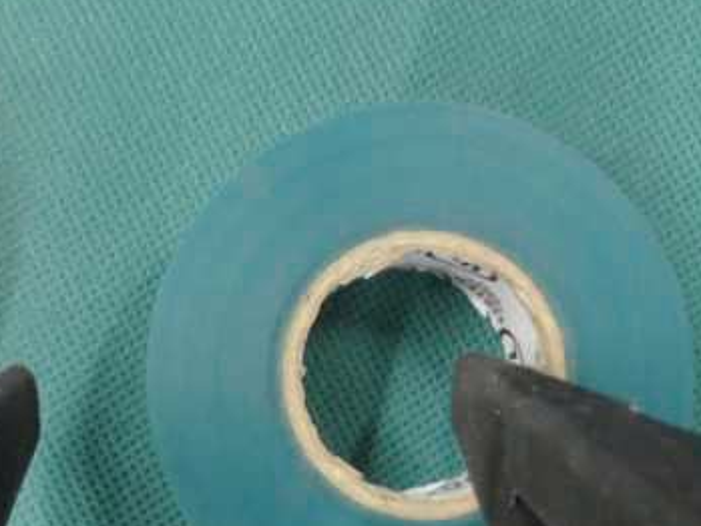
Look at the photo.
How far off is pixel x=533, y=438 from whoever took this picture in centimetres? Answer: 12.5 centimeters
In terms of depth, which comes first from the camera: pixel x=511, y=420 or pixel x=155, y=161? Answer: Pixel x=511, y=420
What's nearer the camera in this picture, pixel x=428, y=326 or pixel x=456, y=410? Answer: Pixel x=456, y=410
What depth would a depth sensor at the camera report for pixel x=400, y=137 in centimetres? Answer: 17.3 centimeters
